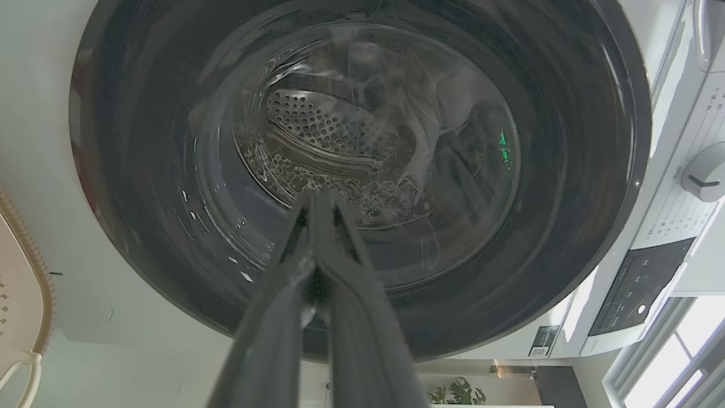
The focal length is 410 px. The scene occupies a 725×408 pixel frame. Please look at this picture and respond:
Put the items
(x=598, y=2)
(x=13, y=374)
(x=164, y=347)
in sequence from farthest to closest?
1. (x=164, y=347)
2. (x=13, y=374)
3. (x=598, y=2)

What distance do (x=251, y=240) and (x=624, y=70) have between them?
0.377 meters

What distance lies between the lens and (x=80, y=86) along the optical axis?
0.306m

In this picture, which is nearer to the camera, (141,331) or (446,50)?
(446,50)

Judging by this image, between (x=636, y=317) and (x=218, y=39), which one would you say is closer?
(x=218, y=39)

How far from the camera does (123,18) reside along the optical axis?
0.940 ft

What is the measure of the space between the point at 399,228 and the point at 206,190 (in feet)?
0.697

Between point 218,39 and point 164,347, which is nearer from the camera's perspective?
point 218,39

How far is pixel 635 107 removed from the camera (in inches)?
12.57

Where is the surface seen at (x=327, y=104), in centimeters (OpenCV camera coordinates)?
(-3.3, -9.7, 39.6)

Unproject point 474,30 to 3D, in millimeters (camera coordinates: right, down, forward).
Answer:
(83, -128, 307)

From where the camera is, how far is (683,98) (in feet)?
1.245

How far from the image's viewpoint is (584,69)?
1.015 ft

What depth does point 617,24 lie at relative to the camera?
0.296 meters

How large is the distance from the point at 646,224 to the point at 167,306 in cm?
56.3

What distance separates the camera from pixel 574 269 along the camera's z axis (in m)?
0.401

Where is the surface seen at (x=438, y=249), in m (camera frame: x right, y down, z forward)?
(0.082, 0.049, 0.456)

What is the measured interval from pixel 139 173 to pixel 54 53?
12.8 cm

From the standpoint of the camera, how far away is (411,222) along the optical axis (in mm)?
456

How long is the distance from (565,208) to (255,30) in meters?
0.301

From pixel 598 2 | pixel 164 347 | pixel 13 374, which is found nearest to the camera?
pixel 598 2

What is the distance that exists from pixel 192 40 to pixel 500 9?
0.235 metres

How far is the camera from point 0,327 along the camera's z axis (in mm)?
397
